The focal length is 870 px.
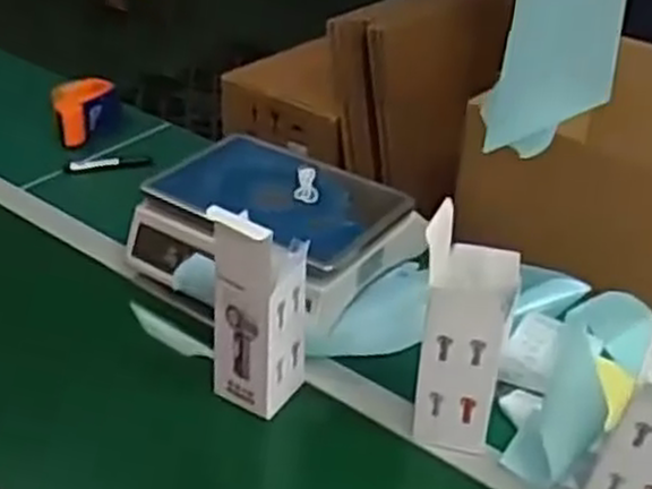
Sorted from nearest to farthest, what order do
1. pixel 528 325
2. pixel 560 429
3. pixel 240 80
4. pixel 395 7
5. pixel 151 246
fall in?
pixel 560 429 < pixel 528 325 < pixel 151 246 < pixel 395 7 < pixel 240 80

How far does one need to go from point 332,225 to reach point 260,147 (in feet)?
0.579

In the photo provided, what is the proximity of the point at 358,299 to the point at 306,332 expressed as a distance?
10.1 centimetres

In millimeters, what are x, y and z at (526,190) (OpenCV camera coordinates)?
(262, -70, 1151)

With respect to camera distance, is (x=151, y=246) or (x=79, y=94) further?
(x=79, y=94)

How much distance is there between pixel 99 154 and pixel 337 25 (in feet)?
2.601

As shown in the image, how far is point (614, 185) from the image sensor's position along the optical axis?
1087mm

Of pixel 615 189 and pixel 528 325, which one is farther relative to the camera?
pixel 615 189

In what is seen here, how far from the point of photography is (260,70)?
2.108 m

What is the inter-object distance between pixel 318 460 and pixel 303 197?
1.093 feet

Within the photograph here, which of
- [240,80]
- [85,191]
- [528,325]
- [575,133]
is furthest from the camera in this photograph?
[240,80]

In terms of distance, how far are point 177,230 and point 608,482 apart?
0.535m

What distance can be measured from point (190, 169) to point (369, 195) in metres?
0.222

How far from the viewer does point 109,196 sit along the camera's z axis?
1.293m

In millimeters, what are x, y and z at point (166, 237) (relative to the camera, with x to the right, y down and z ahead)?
(-187, -9, 1021)

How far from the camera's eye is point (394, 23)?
1869 millimetres

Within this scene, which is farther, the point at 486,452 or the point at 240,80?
the point at 240,80

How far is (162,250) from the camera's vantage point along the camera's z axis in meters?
1.028

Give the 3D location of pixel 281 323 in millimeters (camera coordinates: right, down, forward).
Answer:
(-44, 76, 848)

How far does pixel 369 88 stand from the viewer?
1.943 m

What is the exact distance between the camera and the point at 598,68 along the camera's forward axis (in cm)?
43.1

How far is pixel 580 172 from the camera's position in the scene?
1.107m

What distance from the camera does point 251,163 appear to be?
108.6cm
